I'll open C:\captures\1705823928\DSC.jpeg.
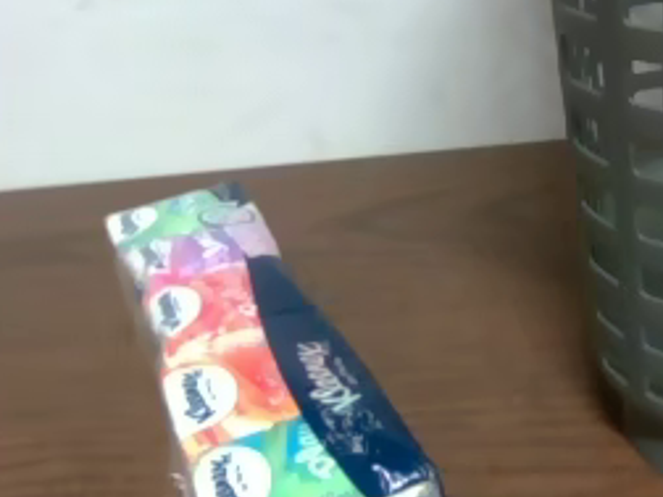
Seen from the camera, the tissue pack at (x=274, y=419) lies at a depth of 0.297 meters.
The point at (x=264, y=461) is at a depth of 0.281 meters.
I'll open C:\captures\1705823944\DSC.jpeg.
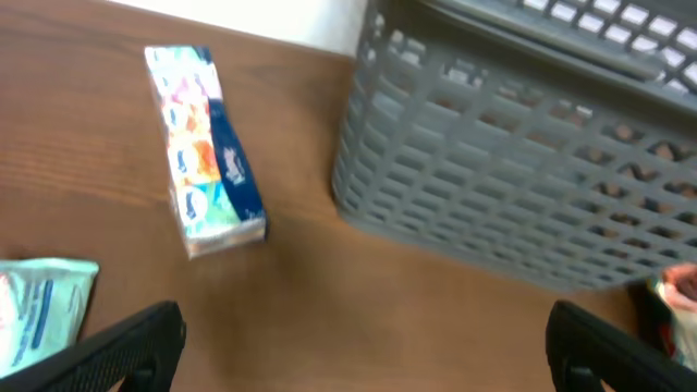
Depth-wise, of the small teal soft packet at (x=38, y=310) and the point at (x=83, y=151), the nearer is the small teal soft packet at (x=38, y=310).
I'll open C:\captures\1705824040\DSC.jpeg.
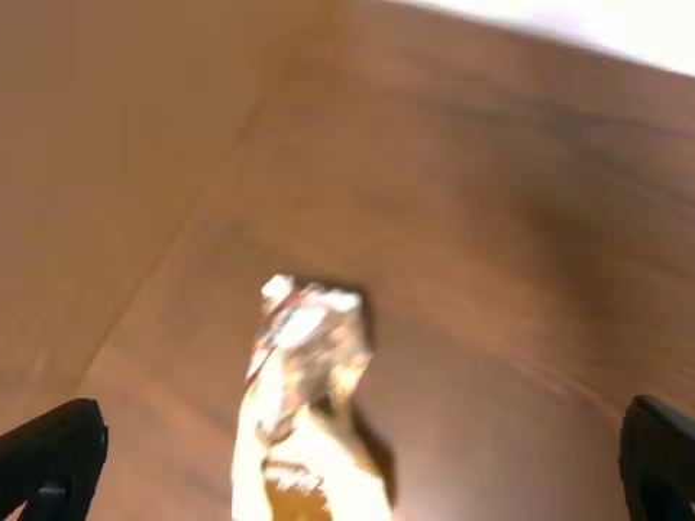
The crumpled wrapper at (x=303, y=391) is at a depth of 0.433 meters.
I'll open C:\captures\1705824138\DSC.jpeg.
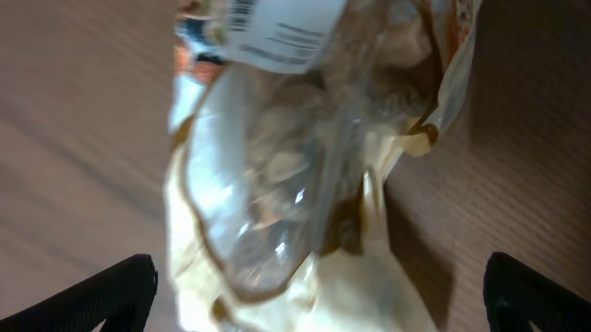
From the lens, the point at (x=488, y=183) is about 0.138 meters away.
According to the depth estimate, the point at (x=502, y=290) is 0.075 meters from the camera.
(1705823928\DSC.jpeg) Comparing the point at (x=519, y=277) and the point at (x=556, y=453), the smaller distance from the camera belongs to the point at (x=556, y=453).
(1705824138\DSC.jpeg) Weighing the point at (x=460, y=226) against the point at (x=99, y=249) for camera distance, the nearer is the point at (x=460, y=226).
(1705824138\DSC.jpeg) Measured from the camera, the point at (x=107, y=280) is 0.074 meters away.
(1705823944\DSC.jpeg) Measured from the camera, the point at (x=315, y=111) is 0.515 meters away.
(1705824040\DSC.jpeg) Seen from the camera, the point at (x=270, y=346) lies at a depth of 0.482 meters.
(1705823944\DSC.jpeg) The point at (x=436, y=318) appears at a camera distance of 0.374 meters.
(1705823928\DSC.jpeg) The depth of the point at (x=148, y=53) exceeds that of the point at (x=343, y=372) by 0.293 meters.
